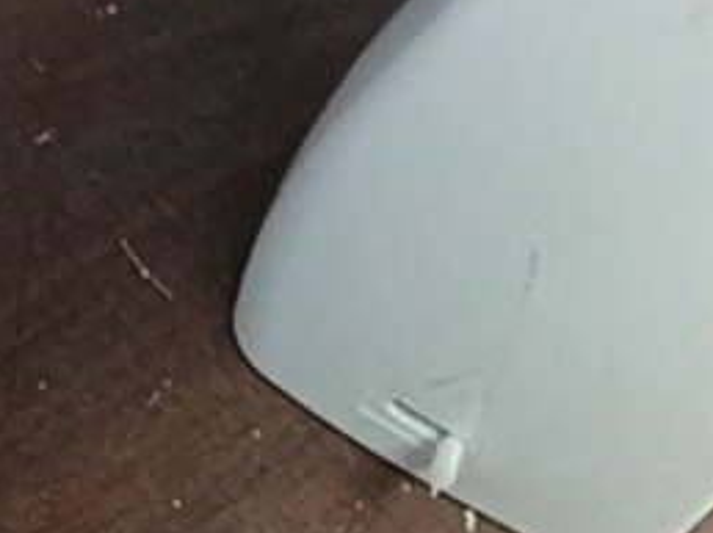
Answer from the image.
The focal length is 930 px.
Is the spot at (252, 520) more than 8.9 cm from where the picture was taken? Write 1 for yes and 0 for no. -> 1
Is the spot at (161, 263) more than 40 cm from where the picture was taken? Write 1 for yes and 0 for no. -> 0
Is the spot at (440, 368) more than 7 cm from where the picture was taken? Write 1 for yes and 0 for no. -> 1
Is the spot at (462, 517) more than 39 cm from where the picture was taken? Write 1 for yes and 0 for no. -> 0
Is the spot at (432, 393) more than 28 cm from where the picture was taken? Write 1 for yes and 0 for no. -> 0
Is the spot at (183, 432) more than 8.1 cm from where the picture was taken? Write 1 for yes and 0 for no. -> 1
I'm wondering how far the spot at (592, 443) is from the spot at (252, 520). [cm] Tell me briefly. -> About 6.7 cm apart.
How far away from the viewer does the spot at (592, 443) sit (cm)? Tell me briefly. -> Depth: 16.1 cm.
